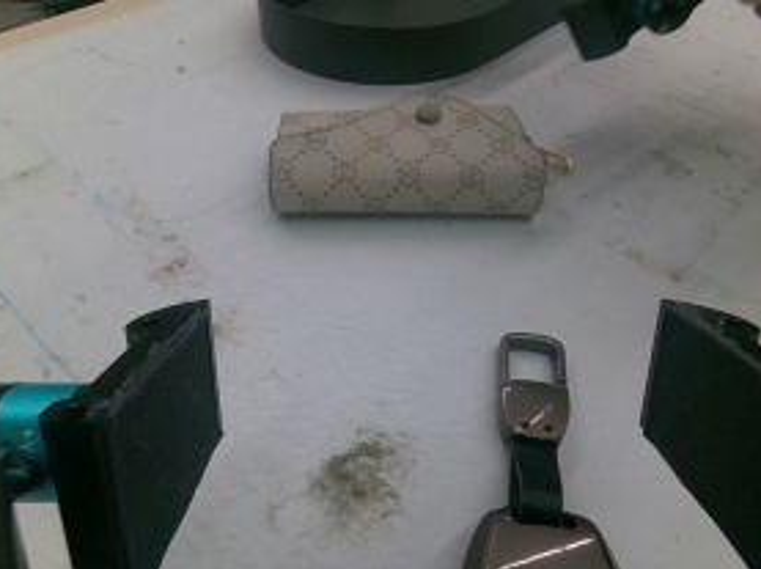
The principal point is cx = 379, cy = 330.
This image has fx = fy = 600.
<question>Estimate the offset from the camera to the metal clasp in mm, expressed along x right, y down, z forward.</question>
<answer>[47, 22, 180]</answer>
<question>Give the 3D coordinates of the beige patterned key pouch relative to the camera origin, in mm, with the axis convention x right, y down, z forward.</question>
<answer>[20, -67, 232]</answer>
